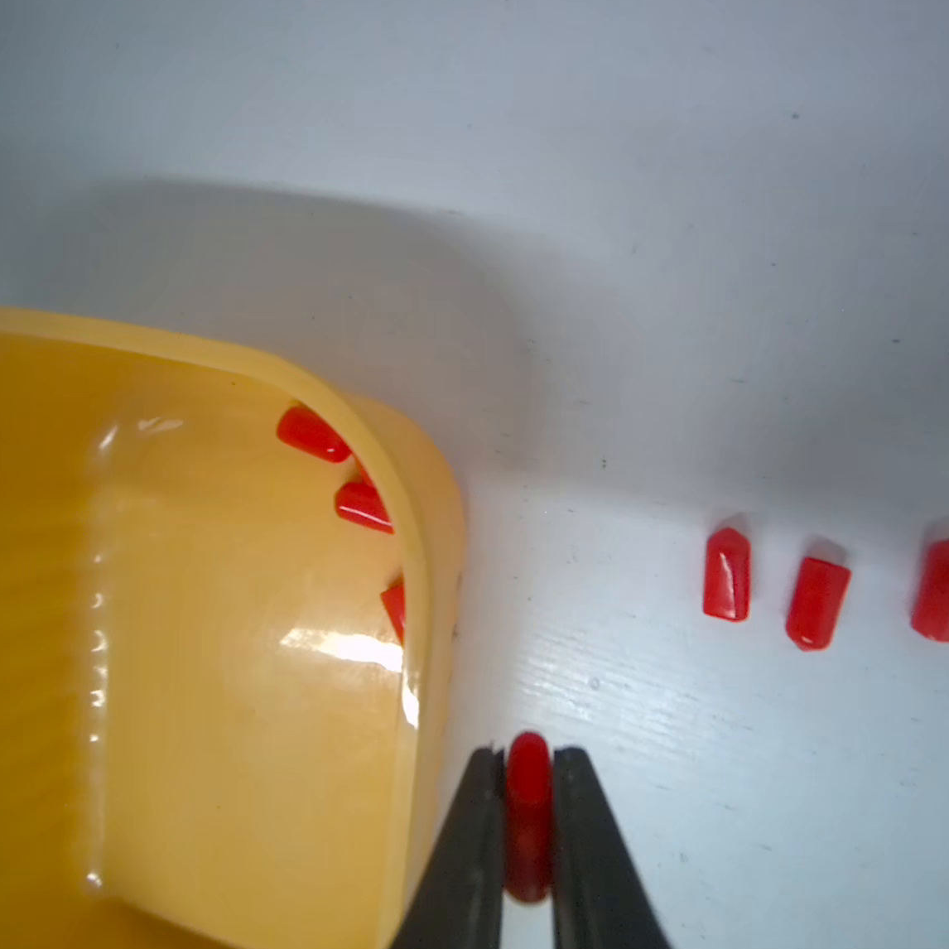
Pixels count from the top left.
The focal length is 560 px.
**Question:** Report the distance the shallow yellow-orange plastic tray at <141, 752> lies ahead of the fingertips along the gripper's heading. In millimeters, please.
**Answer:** Still 80 mm.

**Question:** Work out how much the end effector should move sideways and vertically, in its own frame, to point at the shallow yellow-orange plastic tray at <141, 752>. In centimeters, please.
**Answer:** It's 14.3 cm left and 10.0 cm down.

